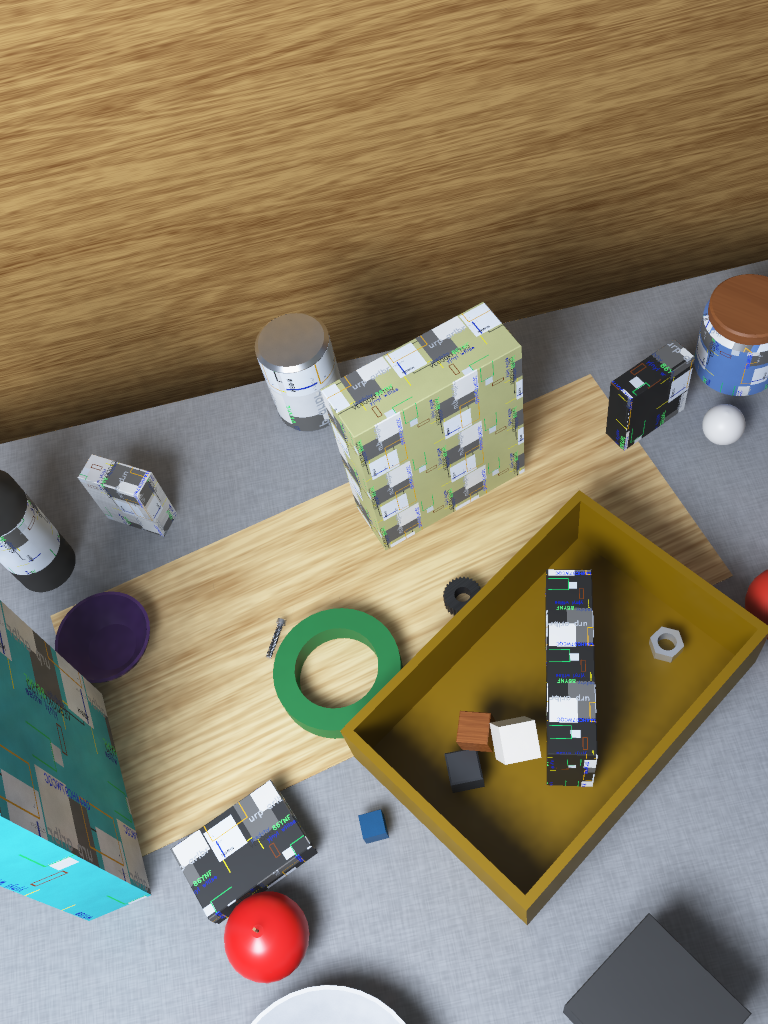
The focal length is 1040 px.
Q1. what is distance of the cube located at x=515, y=740 to the camera
A) 82.4 cm B) 54.1 cm
A1. A

Q2. the camera and the surface at x=561, y=951 more than 40 cm apart?
A) No B) Yes
A2. B

Q3. Depth estimate for the can located at x=297, y=368, please.
A) 143.3 cm B) 99.8 cm C) 69.5 cm
A3. B

Q4. From where this photo was taken, how far away is the box located at x=648, y=394?
A) 62.5 cm B) 96.8 cm
A4. B

Q5. I want the one farther from the camera, the surface at x=455, y=306 or the surface at x=129, y=830.
A) the surface at x=129, y=830 B) the surface at x=455, y=306
A5. B

Q6. what's the real distance the box located at x=648, y=394 to the cube located at x=515, y=740
A) 35.4 cm B) 60.2 cm
A6. A

Q7. Need depth of the surface at x=216, y=911 from the camera.
A) 47.3 cm B) 83.7 cm
A7. B

